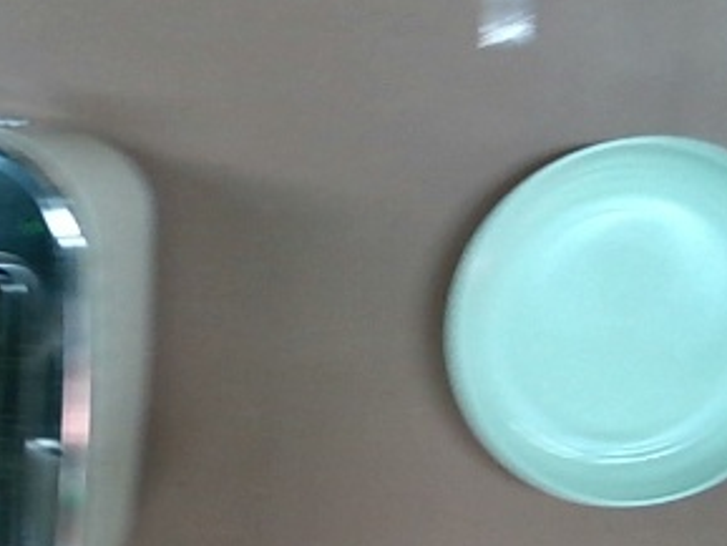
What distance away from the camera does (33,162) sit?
331 millimetres

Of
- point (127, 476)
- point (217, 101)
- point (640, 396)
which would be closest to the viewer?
point (127, 476)

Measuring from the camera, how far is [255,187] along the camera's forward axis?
1.692 ft

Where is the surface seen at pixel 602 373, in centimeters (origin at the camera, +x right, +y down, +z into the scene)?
(13.0, 5.5, 53.8)

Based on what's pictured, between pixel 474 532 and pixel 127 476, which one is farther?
pixel 474 532

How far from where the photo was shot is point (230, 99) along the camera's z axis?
0.509 m

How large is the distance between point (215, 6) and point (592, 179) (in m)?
0.214

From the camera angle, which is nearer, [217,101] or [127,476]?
[127,476]

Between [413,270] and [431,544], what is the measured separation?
0.158 meters

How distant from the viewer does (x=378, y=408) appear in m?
0.538

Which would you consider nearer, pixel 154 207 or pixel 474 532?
pixel 154 207

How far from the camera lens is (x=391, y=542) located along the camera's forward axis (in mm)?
549

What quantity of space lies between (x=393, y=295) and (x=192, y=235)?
0.113 m

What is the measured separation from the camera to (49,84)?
50.0 centimetres

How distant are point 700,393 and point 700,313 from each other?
45mm

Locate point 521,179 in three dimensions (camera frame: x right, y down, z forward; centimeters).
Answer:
(8.4, -4.9, 52.8)

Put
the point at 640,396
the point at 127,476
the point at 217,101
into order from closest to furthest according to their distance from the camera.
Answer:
the point at 127,476
the point at 217,101
the point at 640,396

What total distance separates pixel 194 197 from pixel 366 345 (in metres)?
0.122

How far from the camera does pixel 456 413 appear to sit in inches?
21.33

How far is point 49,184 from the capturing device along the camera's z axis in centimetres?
33.1

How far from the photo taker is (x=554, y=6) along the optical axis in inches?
20.37

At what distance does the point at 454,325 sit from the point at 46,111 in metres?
0.239

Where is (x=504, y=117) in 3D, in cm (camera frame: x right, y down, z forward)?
(7.3, -8.1, 52.3)
